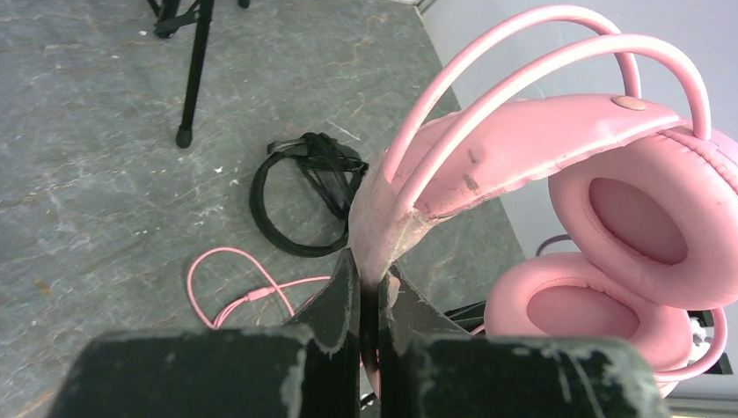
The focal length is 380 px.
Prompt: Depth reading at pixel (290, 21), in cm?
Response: 65.7 cm

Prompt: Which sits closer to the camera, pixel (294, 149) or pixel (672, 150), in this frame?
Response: Pixel (672, 150)

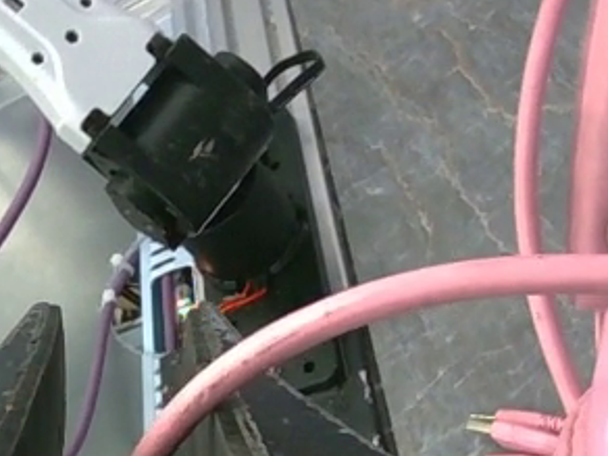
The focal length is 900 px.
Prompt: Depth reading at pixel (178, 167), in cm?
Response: 41.0 cm

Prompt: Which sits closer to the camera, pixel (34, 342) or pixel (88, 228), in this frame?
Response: Pixel (34, 342)

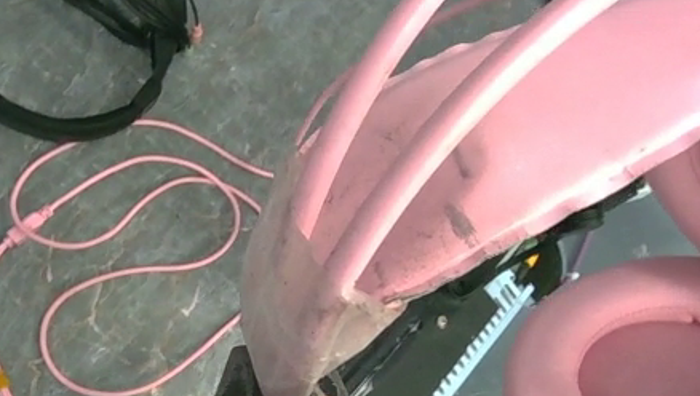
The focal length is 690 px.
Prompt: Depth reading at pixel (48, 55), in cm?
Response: 49.8 cm

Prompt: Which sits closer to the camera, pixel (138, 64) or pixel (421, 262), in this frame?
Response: Pixel (421, 262)

